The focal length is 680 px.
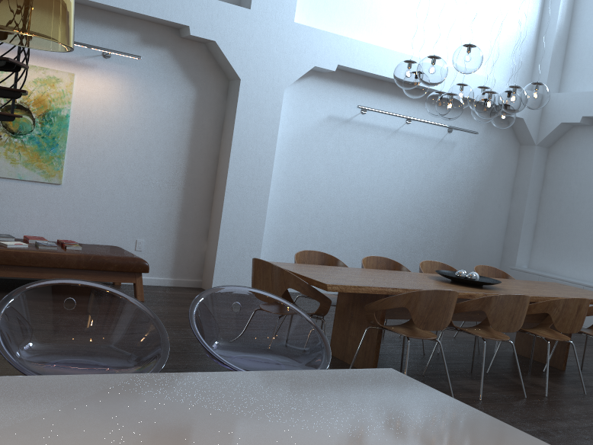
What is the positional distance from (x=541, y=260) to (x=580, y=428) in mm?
6200

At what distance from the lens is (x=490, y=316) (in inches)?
207

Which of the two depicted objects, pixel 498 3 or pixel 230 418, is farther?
pixel 498 3

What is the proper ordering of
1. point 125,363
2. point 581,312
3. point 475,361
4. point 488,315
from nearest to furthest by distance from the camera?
point 125,363 < point 488,315 < point 581,312 < point 475,361

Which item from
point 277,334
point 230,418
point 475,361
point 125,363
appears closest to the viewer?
point 230,418

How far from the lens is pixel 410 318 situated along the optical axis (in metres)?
5.95

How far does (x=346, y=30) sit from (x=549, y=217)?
4451 millimetres

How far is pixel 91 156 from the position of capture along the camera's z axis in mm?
7375

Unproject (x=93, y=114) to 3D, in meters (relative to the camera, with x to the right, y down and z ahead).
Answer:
(-2.23, -1.18, 7.33)

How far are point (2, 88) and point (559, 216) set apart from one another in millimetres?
8336

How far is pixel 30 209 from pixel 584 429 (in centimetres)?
561

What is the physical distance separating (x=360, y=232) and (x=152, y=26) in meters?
3.94

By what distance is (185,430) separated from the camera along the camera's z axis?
1.48m

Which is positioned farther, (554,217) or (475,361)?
(554,217)

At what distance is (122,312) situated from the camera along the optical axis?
7.28ft

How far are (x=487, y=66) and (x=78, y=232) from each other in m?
6.52

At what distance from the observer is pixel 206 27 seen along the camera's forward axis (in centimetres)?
758

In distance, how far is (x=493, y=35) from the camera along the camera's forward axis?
10.3 metres

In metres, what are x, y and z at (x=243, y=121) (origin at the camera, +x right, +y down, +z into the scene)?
(-0.63, -1.19, 7.97)

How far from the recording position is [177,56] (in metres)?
7.75

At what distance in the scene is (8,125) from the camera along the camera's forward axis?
6.88m

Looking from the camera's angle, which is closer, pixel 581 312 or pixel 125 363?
pixel 125 363

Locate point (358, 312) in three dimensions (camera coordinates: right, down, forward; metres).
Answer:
(0.51, 0.75, 5.64)
